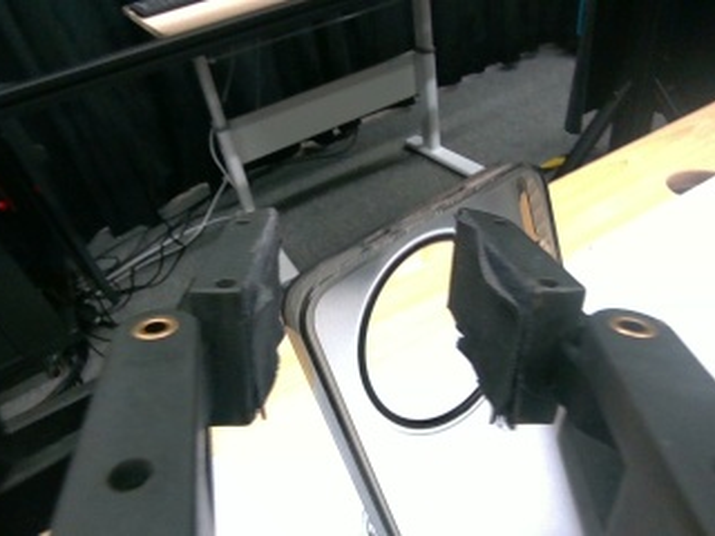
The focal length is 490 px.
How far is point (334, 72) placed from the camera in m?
1.94

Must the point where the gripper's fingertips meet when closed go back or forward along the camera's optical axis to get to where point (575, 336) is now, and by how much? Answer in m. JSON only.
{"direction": "back", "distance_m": 0.031}

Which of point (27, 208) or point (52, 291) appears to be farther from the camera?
point (52, 291)

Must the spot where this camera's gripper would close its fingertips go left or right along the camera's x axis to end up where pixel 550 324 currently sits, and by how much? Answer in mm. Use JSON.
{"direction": "right", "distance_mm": 27}

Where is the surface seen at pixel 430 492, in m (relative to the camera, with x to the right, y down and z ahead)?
(0.019, 0.058, 0.125)

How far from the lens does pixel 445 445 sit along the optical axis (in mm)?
124

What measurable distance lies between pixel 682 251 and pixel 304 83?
1.80 meters

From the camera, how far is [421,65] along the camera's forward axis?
5.516ft

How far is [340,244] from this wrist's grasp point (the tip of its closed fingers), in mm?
1438

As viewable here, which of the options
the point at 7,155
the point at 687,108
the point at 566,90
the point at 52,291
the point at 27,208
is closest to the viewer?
the point at 7,155

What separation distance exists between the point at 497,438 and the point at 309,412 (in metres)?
0.15

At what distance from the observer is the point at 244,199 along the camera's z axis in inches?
62.67

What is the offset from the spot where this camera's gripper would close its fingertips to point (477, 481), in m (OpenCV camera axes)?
(0.029, 0.058, 0.025)

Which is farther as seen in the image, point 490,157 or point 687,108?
point 490,157

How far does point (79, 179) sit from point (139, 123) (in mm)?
293

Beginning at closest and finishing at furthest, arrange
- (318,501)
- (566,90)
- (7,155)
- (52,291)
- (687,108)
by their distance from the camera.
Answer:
1. (318,501)
2. (7,155)
3. (52,291)
4. (687,108)
5. (566,90)

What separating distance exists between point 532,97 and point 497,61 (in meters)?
0.39

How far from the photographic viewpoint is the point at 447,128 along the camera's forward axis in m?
2.04

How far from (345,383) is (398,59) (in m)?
1.78

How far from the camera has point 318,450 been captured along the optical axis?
0.827 ft

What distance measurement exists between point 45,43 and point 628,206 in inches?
67.59

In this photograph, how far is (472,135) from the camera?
195.0 centimetres

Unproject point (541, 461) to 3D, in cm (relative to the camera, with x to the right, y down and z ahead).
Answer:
(5.7, 6.0, 15.3)

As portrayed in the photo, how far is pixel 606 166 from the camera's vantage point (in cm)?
45.5

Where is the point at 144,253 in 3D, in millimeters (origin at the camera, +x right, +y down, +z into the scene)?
(-777, -53, 1728)

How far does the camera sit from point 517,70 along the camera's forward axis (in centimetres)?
243.8
